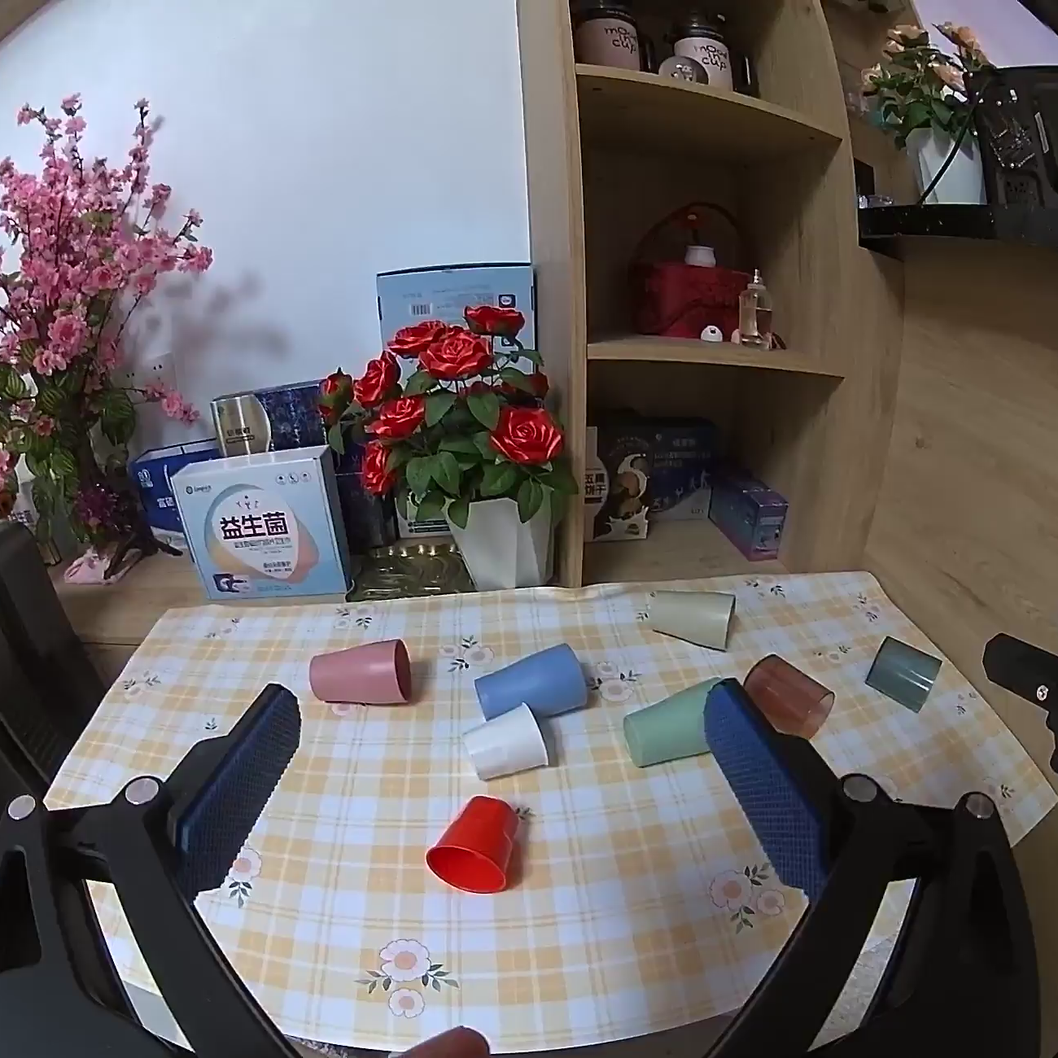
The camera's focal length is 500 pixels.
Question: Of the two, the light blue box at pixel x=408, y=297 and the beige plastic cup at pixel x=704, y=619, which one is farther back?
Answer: light blue box

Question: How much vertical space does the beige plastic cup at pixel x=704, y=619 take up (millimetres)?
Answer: 66

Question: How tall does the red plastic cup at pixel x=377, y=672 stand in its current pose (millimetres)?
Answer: 70

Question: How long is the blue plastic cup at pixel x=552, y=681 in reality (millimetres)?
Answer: 107

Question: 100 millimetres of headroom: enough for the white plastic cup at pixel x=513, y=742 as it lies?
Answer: Yes

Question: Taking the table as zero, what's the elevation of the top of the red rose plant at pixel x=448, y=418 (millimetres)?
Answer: 372

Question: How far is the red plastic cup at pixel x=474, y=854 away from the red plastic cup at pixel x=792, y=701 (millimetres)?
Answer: 338

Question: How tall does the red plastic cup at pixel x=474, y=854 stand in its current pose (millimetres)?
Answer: 62

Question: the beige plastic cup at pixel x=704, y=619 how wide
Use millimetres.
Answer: 62

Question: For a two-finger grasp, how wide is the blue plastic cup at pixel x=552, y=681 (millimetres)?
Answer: 62

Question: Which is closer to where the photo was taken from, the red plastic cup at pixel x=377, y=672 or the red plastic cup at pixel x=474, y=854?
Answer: red plastic cup at pixel x=474, y=854

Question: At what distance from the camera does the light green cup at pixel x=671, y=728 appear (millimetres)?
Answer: 420

